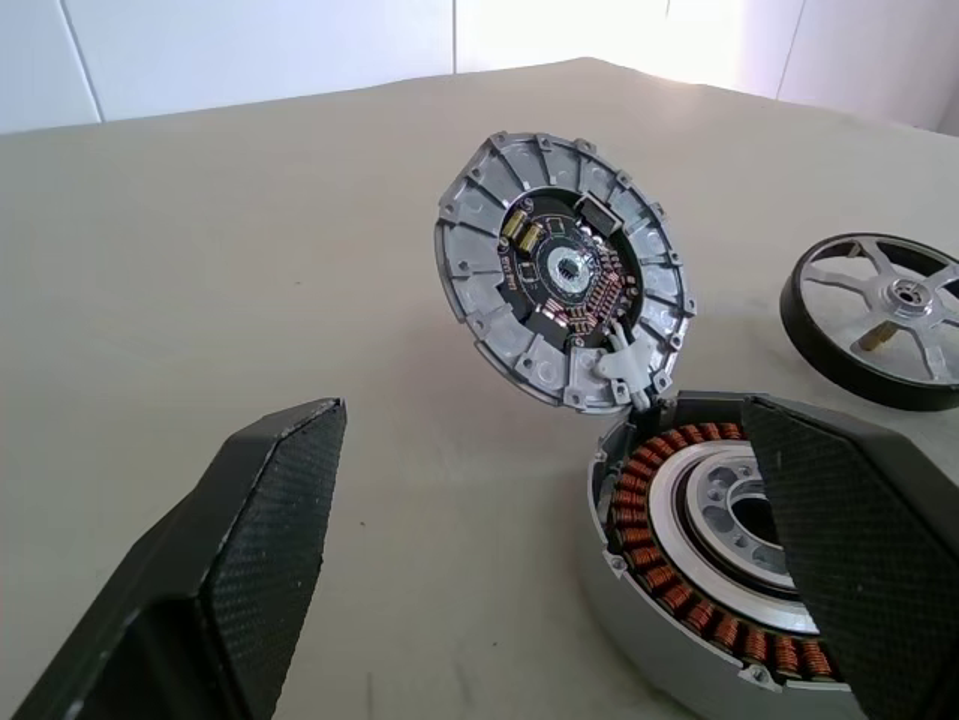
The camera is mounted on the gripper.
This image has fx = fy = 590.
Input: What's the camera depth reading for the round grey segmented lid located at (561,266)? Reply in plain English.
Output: The distance from the camera to the round grey segmented lid located at (561,266) is 16 centimeters.
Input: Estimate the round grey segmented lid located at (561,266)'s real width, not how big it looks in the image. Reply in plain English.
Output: The real-world width of the round grey segmented lid located at (561,266) is close to 8 centimeters.
